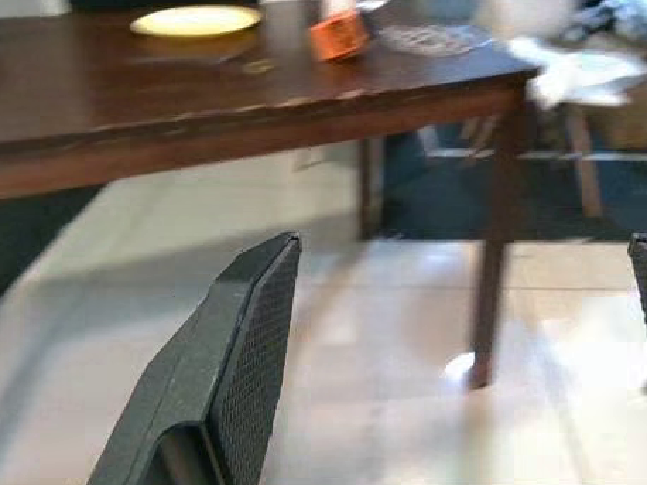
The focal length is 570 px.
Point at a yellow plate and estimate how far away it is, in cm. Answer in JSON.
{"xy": [201, 20], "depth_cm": 96.2}
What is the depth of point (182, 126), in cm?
61.5
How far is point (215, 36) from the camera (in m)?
0.894
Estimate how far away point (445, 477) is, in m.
0.915
